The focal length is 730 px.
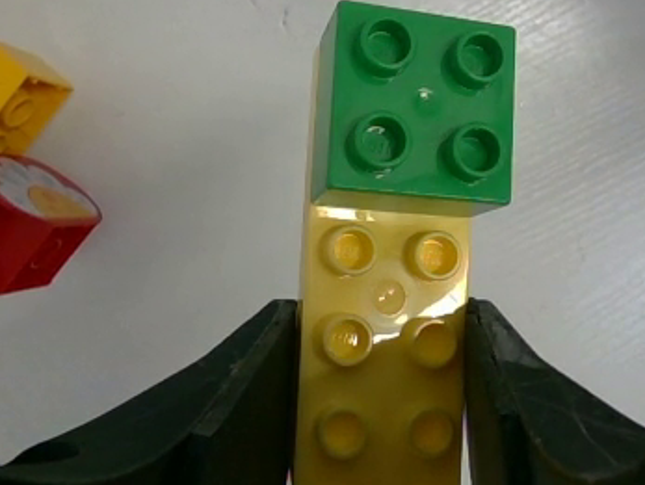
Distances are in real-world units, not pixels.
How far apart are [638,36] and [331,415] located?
0.787 feet

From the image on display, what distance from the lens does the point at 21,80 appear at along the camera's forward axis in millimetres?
245

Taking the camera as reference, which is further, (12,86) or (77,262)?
(77,262)

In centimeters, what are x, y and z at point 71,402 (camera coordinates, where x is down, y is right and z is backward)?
(6.7, -10.4, -31.7)

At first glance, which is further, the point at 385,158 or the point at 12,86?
the point at 12,86

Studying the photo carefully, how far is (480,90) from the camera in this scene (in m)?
0.122

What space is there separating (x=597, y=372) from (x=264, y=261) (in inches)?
6.20

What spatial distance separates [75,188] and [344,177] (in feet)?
0.651

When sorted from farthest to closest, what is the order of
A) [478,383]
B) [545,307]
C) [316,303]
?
[545,307], [316,303], [478,383]

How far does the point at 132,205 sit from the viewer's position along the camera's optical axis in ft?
0.994

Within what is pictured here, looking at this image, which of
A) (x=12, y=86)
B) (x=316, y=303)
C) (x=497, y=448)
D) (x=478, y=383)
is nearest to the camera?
(x=497, y=448)

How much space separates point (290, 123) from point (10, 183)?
0.347 ft

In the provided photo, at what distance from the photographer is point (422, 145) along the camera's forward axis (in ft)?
0.392

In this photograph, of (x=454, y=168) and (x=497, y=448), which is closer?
(x=497, y=448)

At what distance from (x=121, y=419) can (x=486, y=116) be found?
74 millimetres

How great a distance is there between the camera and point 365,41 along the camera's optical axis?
11.6 centimetres

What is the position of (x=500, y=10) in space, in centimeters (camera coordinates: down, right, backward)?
(-9.5, 7.3, -29.1)

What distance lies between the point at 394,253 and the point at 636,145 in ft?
0.696

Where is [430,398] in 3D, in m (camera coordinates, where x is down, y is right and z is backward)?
(0.029, 0.020, -0.133)

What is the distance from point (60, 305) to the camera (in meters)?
0.310

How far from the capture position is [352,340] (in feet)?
0.436

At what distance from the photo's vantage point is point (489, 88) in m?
0.122

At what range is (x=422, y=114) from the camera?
0.120m
